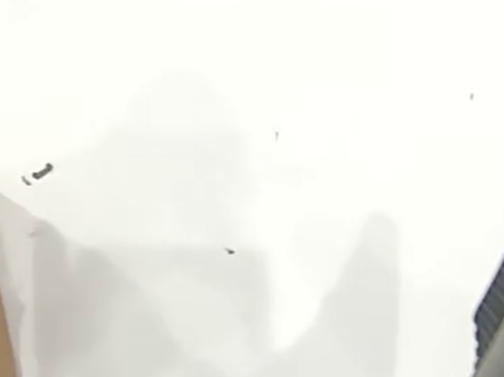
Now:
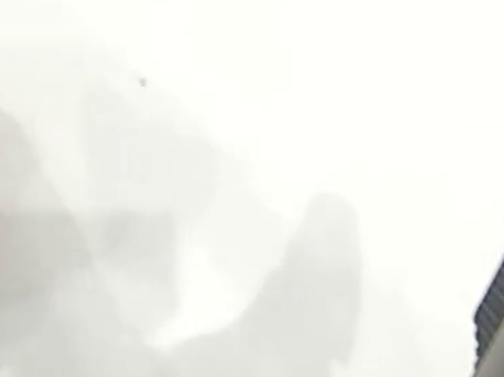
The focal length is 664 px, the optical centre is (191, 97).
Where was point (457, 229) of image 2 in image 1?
out of view
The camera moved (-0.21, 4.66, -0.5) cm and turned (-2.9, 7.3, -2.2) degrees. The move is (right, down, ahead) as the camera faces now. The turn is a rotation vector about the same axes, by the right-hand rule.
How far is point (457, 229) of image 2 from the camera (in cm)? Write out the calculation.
In image 1: out of view, so can't triangulate
Depth by eye ~ 23.7 cm
